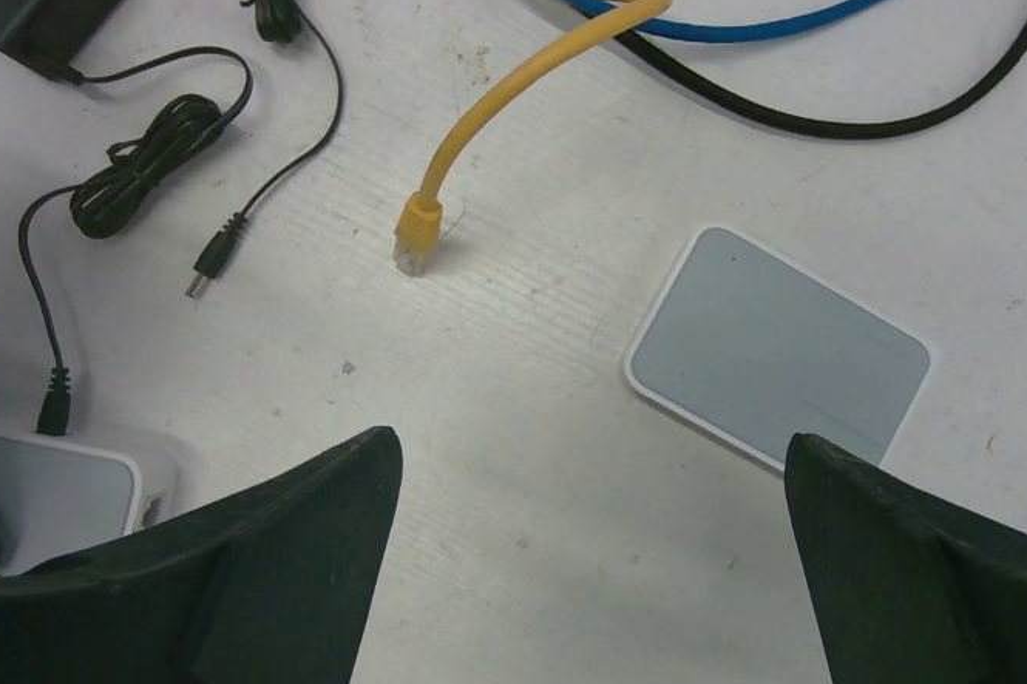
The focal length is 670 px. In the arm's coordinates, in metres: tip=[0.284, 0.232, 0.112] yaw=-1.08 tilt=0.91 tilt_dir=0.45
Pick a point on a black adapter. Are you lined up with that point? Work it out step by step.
Black adapter: pixel (16, 31)
Going straight down, the gripper lands at: (580, 418)
Gap right in the image ≈ -0.192 m
Gap up in the image ≈ 0.132 m
Image right, in the arm's axes = (cos(yaw), sin(yaw)) = (cos(-1.08), sin(-1.08)) = (0.471, -0.882)
Image up, in the arm's axes = (-sin(yaw), cos(yaw)) = (0.882, 0.471)
Move = gap right × image right + gap up × image up = -0.192 × (0.471, -0.882) + 0.132 × (0.882, 0.471) = (0.026, 0.232) m
Target = tip + move = (0.284, 0.232) + (0.026, 0.232) = (0.310, 0.464) m
Length of the move = √(0.026² + 0.232²) = 0.233 m
Lined up (within 0.02 m)? 0.233 ≥ 0.02, so no
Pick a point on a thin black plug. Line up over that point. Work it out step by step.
Thin black plug: pixel (216, 253)
Going straight down, the gripper lands at: (580, 418)
Gap right in the image ≈ -0.134 m
Gap up in the image ≈ 0.060 m
Image right, in the arm's axes = (cos(yaw), sin(yaw)) = (cos(-1.08), sin(-1.08)) = (0.471, -0.882)
Image up, in the arm's axes = (-sin(yaw), cos(yaw)) = (0.882, 0.471)
Move = gap right × image right + gap up × image up = -0.134 × (0.471, -0.882) + 0.060 × (0.882, 0.471) = (-0.010, 0.146) m
Target = tip + move = (0.284, 0.232) + (-0.010, 0.146) = (0.274, 0.378) m
Length of the move = √((-0.010)² + 0.146²) = 0.146 m
Lined up to begin with (within 0.02 m)? 0.146 ≥ 0.02, so no
